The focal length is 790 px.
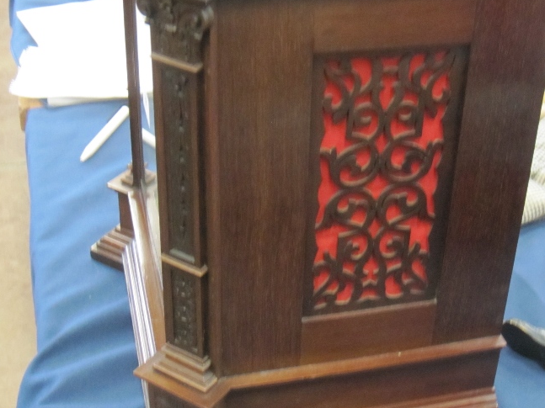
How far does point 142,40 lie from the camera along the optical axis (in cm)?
144

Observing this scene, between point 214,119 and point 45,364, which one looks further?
point 45,364

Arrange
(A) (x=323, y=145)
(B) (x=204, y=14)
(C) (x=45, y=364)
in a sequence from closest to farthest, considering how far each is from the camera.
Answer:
1. (B) (x=204, y=14)
2. (A) (x=323, y=145)
3. (C) (x=45, y=364)

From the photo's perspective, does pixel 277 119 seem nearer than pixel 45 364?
Yes

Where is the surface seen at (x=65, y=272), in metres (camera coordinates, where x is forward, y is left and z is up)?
(1.03, 0.27, -0.09)

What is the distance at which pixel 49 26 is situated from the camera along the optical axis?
153 cm

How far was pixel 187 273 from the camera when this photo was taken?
0.68m

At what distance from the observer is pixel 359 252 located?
0.72 metres

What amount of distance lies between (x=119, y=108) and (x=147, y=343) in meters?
0.64

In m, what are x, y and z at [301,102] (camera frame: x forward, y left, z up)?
(0.61, -0.02, 0.08)

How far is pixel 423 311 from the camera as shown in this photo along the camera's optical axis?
2.46ft

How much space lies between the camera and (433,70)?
635 mm

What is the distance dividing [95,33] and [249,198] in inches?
38.2

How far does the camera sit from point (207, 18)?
55 centimetres

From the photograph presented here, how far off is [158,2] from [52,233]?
0.61 m

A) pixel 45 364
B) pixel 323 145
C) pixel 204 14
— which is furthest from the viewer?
pixel 45 364

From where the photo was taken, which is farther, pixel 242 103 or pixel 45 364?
pixel 45 364

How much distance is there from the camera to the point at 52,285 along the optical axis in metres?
1.02

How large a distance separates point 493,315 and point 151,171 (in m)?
0.49

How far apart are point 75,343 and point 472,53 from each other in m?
0.57

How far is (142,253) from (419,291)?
338mm

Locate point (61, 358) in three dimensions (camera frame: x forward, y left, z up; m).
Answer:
(0.92, 0.24, -0.18)

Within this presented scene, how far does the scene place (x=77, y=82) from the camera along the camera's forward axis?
1.38 meters
